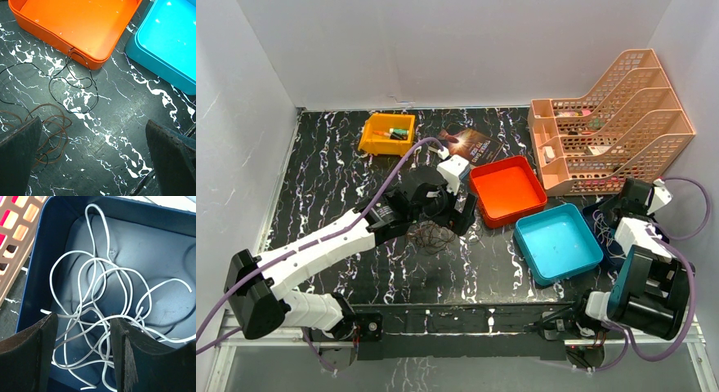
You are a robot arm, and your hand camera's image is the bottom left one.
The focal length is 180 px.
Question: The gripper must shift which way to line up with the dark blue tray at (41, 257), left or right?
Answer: Left, as far as I can tell.

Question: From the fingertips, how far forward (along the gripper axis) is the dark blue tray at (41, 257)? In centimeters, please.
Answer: Close to 3.1 cm.

